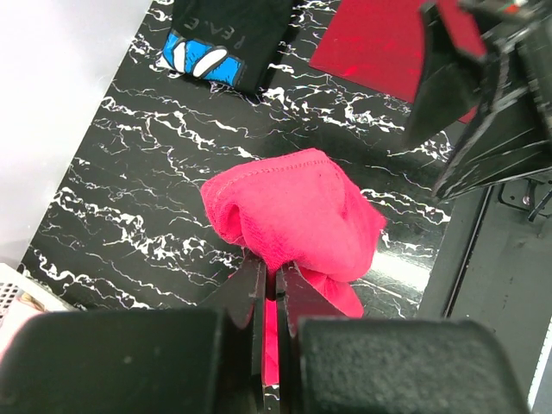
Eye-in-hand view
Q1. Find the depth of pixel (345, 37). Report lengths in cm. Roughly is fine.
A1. Roughly 61 centimeters

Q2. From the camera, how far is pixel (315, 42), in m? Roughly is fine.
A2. Roughly 0.62 meters

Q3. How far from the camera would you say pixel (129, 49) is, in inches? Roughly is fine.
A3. Roughly 28 inches

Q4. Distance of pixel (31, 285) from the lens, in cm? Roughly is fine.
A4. Roughly 53 centimeters

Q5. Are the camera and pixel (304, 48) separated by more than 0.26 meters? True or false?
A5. True

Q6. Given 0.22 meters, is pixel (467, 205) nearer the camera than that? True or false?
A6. False

